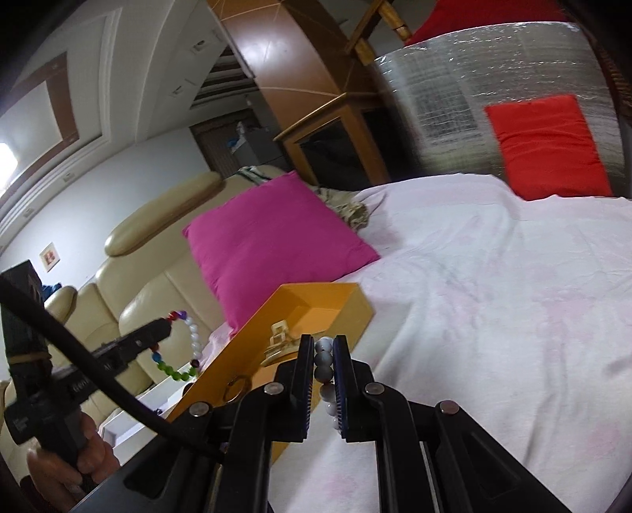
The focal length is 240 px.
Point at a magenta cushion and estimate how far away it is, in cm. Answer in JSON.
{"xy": [275, 236], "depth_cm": 52.0}
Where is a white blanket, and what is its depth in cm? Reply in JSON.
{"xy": [501, 300], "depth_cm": 25.9}
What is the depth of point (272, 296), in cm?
46.1
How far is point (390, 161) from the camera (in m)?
0.858
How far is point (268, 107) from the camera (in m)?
4.269
